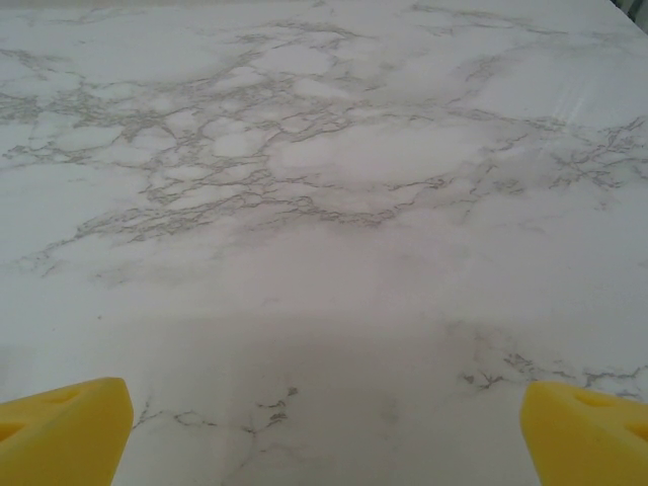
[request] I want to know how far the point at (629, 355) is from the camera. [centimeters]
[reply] 15.5 centimeters, roughly.
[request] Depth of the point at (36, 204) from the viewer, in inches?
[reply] The camera is 8.2 inches from the point at (36, 204).
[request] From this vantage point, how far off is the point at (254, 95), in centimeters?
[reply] Maybe 26.6 centimeters.
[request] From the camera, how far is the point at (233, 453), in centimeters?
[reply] Estimated at 13.7 centimeters.
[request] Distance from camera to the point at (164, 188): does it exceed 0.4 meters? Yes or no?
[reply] no
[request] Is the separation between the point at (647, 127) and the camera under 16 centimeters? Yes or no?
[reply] no
